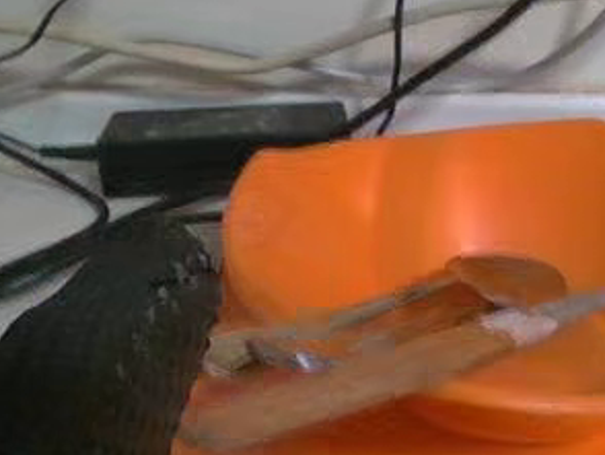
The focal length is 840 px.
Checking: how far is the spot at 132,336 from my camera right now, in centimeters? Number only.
7.9
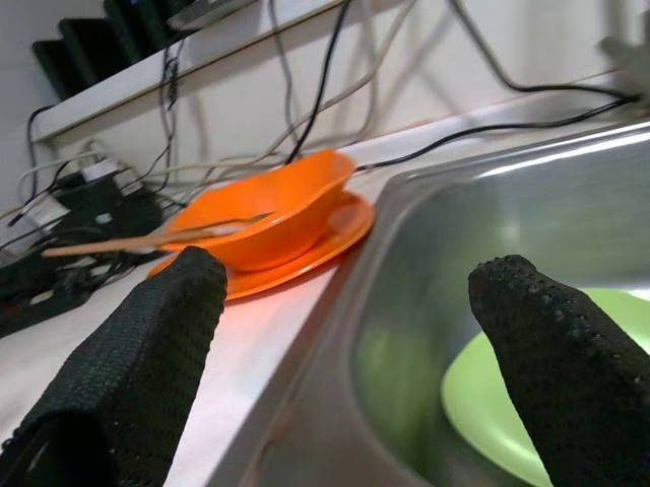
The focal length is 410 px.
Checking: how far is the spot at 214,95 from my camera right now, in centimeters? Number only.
59.1
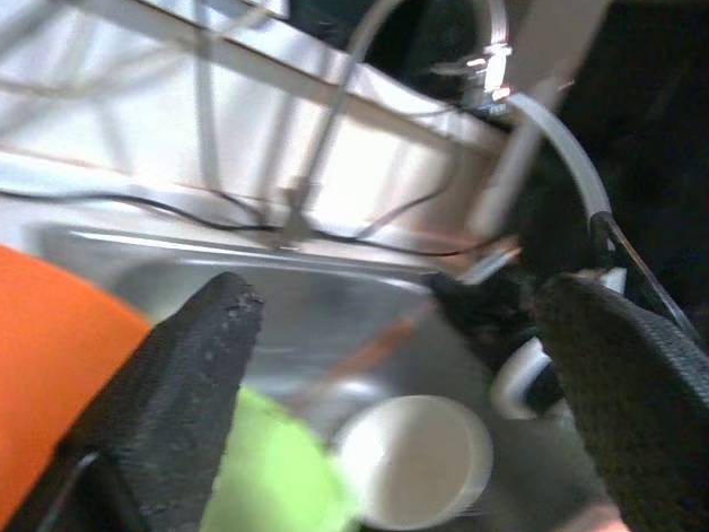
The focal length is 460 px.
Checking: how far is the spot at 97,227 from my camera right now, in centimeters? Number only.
41.8
